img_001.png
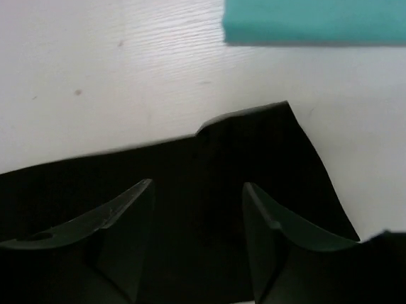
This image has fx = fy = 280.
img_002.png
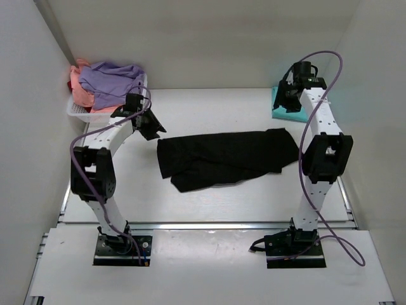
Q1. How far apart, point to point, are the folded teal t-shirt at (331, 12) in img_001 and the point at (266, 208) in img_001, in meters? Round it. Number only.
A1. 0.21

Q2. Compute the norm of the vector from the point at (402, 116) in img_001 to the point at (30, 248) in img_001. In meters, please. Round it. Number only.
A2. 0.32

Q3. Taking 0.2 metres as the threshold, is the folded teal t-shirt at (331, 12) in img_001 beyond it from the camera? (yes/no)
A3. Yes

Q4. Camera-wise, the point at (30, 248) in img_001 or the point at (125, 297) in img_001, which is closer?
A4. point at (30, 248) in img_001

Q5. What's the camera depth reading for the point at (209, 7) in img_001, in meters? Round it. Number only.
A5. 0.27

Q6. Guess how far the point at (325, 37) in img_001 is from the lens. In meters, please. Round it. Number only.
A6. 0.25

